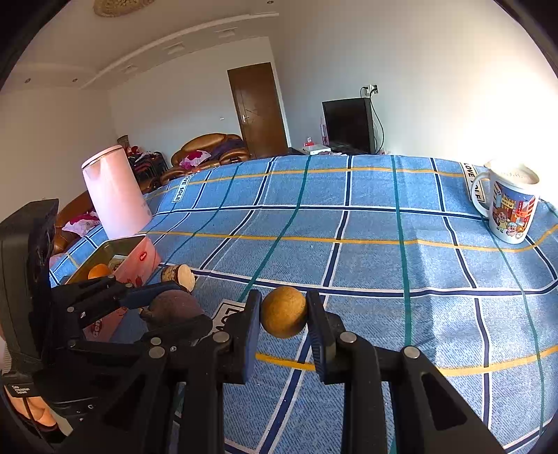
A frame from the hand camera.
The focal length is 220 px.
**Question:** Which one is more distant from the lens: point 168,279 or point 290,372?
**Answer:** Point 168,279

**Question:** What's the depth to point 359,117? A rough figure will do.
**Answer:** ~1.3 meters

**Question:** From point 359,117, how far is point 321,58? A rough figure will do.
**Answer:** ~1.2 meters

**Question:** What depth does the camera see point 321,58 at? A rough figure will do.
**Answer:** ~1.7 meters

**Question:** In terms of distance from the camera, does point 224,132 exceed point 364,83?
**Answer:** Yes

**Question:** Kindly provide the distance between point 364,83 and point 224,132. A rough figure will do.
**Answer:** ~3.2 meters

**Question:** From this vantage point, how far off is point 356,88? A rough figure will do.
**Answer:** ~1.4 meters

